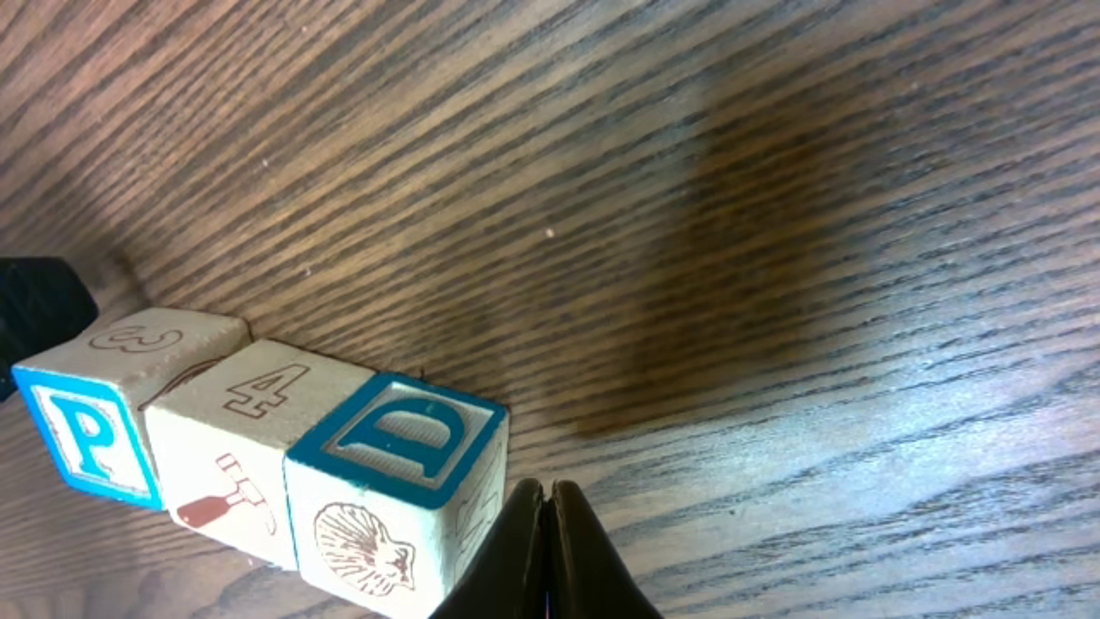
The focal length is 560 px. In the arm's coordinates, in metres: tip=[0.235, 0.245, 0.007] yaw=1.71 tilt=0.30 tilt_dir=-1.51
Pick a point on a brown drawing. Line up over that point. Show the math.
Brown drawing: at (368, 559)
Where the gripper would land: (570, 449)
Error right in the picture: about -0.027 m
Error up in the picture: about -0.007 m
Picture right, in the arm's axes = (cos(yaw), sin(yaw)) = (cos(1.71), sin(1.71)) = (-0.139, 0.990)
Picture up, in the arm's axes = (-sin(yaw), cos(yaw)) = (-0.990, -0.139)
Move = error right * picture right + error up * picture up = -0.027 * (-0.139, 0.990) + (-0.007) * (-0.990, -0.139) = (0.011, -0.026) m
New position = tip + move = (0.235, 0.245) + (0.011, -0.026) = (0.246, 0.219) m
Length of the move = sqrt(0.011^2 + (-0.026)^2) = 0.028 m
Lined up before the move (within 0.02 m)? 0.028 >= 0.02, so no
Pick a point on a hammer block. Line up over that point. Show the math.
Hammer block: at (231, 420)
Where the gripper would land: (570, 449)
Error right in the picture: about -0.056 m
Error up in the picture: about 0.012 m
Picture right, in the arm's axes = (cos(yaw), sin(yaw)) = (cos(1.71), sin(1.71)) = (-0.139, 0.990)
Picture up, in the arm's axes = (-sin(yaw), cos(yaw)) = (-0.990, -0.139)
Move = error right * picture right + error up * picture up = -0.056 * (-0.139, 0.990) + 0.012 * (-0.990, -0.139) = (-0.004, -0.057) m
New position = tip + move = (0.235, 0.245) + (-0.004, -0.057) = (0.231, 0.188) m
Length of the move = sqrt((-0.004)^2 + (-0.057)^2) = 0.057 m
Lined up before the move (within 0.02 m)? 0.057 >= 0.02, so no
